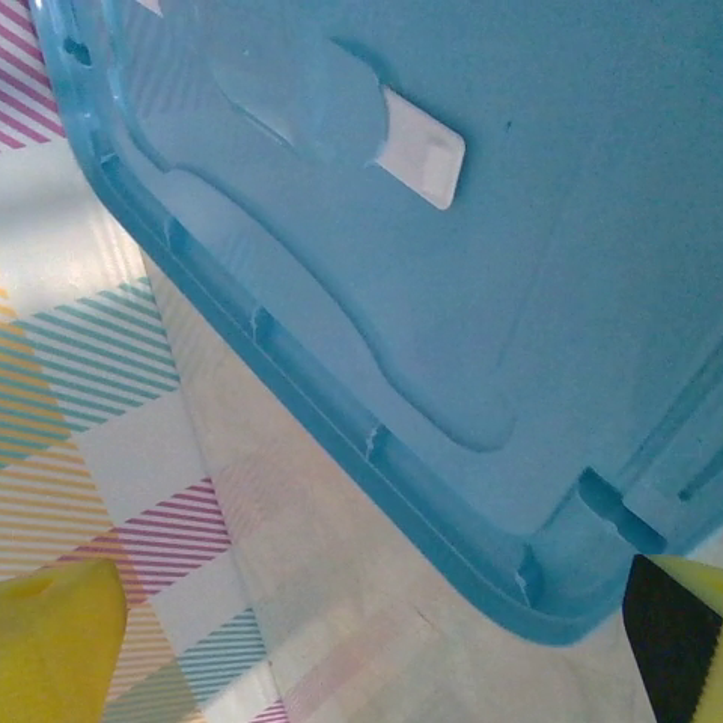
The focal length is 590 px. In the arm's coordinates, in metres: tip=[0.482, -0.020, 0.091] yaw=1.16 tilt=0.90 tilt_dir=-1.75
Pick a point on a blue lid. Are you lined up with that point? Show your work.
Blue lid: at (564, 368)
Going straight down, the gripper lands at: (624, 398)
Gap right in the picture ≈ -0.015 m
Gap up in the picture ≈ -0.001 m
Picture right, in the arm's axes = (cos(yaw), sin(yaw)) = (cos(1.16), sin(1.16)) = (0.399, 0.917)
Picture up, in the arm's axes = (-sin(yaw), cos(yaw)) = (-0.917, 0.399)
Move = gap right * picture right + gap up * picture up = -0.015 * (0.399, 0.917) + (-0.001) * (-0.917, 0.399) = (-0.005, -0.014) m
Goal = tip + move = (0.482, -0.020) + (-0.005, -0.014) = (0.477, -0.034) m
Length of the move = sqrt((-0.005)^2 + (-0.014)^2) = 0.015 m
Lined up (within 0.02 m)? 0.015 < 0.02, so yes
